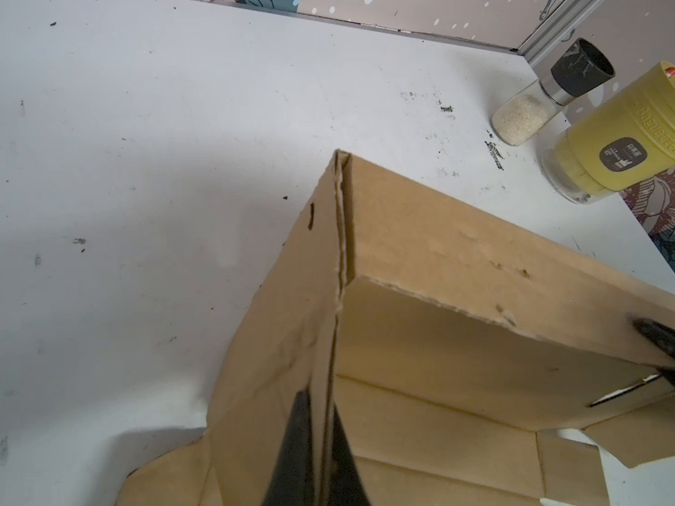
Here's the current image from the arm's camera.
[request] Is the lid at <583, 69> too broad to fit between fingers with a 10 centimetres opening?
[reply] nope
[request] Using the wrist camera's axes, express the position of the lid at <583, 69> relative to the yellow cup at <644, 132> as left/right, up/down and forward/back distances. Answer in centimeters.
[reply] 7.5 to the left, 7.1 up and 0.1 back
